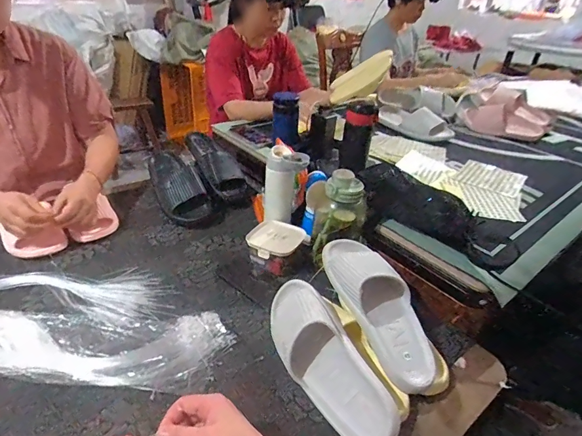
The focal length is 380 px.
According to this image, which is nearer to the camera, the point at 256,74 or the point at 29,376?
the point at 29,376

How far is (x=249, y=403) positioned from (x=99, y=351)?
255 mm

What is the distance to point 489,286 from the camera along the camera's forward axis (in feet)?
2.160

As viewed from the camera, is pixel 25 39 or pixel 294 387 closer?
pixel 294 387

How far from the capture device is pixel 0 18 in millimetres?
787

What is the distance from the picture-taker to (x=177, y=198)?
934mm

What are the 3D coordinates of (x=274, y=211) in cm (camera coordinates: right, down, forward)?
(-3.7, -1.4, 86.9)

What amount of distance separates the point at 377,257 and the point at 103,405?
1.579 feet

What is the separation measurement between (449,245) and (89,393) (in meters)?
0.665

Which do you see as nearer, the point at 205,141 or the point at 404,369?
the point at 404,369

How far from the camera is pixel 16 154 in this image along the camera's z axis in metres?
0.932

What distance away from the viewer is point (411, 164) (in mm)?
1144

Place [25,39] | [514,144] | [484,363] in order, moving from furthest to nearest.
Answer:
1. [514,144]
2. [25,39]
3. [484,363]

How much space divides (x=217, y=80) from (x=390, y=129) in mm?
662

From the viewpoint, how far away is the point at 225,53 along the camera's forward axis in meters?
1.357

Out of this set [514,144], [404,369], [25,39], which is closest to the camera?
[404,369]

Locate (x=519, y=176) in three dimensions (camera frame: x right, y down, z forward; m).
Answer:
(0.615, -0.112, 1.010)

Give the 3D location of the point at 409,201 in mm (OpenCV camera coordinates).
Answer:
(247, -33, 780)

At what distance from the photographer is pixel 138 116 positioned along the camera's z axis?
8.551 feet

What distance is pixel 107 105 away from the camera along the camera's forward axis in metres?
1.037

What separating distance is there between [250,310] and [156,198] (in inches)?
17.29

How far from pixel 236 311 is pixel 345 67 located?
230.8 cm

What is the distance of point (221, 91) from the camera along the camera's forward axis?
4.669 ft
